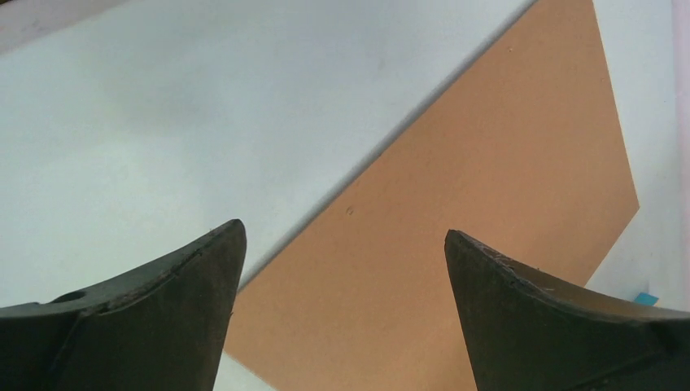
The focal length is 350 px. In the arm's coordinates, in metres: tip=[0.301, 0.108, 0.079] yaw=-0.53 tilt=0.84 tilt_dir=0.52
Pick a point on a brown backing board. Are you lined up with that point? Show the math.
Brown backing board: at (504, 169)
Going straight down, the gripper lands at: (287, 209)
Error right in the image ≈ 0.194 m
Error up in the image ≈ 0.014 m
Image right, in the arm's axes = (cos(yaw), sin(yaw)) = (cos(-0.53), sin(-0.53)) = (0.863, -0.506)
Image up, in the arm's axes = (-sin(yaw), cos(yaw)) = (0.506, 0.863)
Move = error right × image right + error up × image up = 0.194 × (0.863, -0.506) + 0.014 × (0.506, 0.863) = (0.175, -0.086) m
New position = tip + move = (0.301, 0.108) + (0.175, -0.086) = (0.476, 0.022) m
Length of the move = √(0.175² + (-0.086)²) = 0.195 m
Lined up (within 0.02 m)? 0.195 ≥ 0.02, so no
